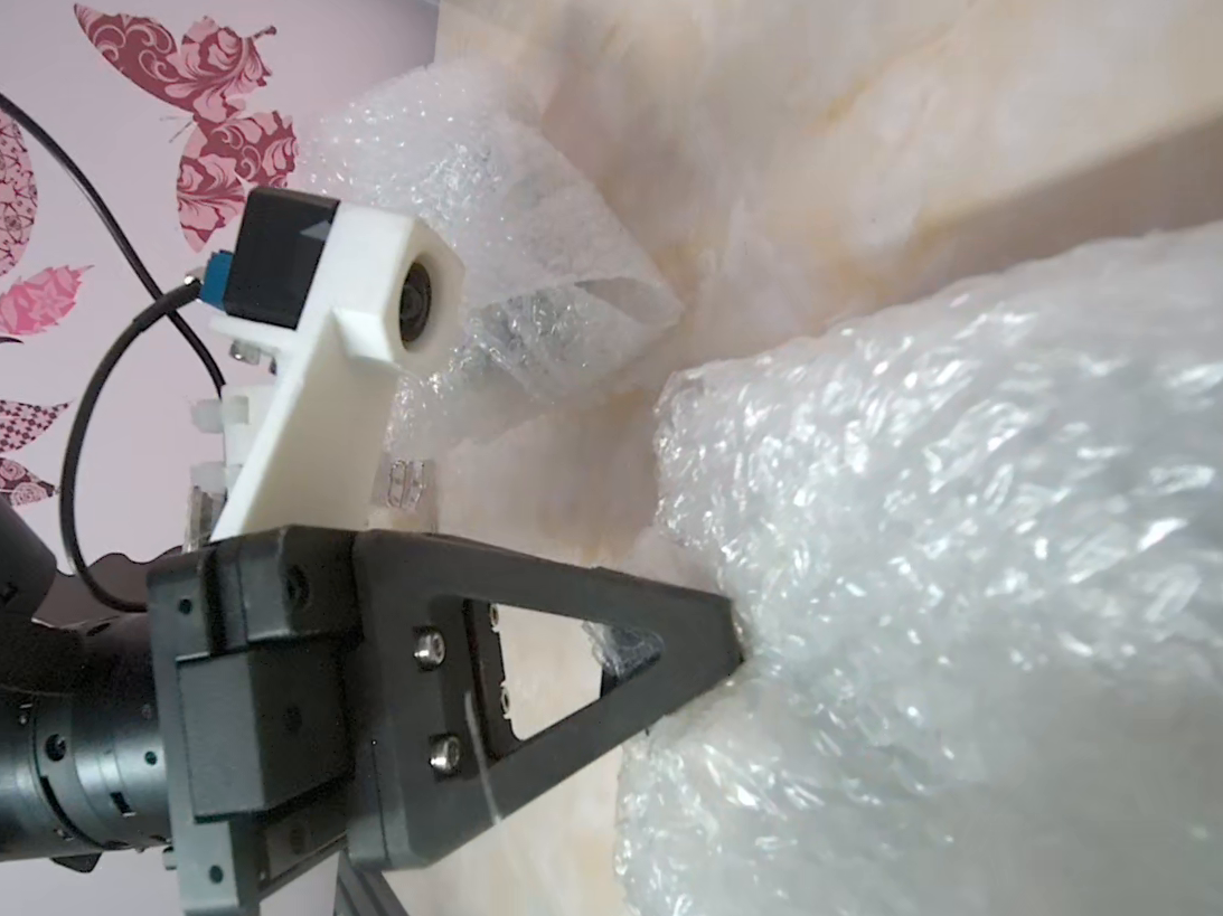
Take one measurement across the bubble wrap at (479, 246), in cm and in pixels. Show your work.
True span ≈ 15.8 cm
Opposite edges: (408, 75), (546, 408)
Apparent span = sqrt((546 - 408)^2 + (408 - 75)^2) = 360 px
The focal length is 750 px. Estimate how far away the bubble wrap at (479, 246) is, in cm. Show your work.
Depth = focal length * true span / apparent span = 750 * 15.8 / 360 = 32.9 cm
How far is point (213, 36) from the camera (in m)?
0.62
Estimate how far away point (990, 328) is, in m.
0.10
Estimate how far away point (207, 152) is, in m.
0.62
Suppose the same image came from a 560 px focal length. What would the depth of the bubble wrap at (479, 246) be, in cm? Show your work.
Depth = focal length * true span / apparent span = 560 * 15.8 / 360 = 24.6 cm
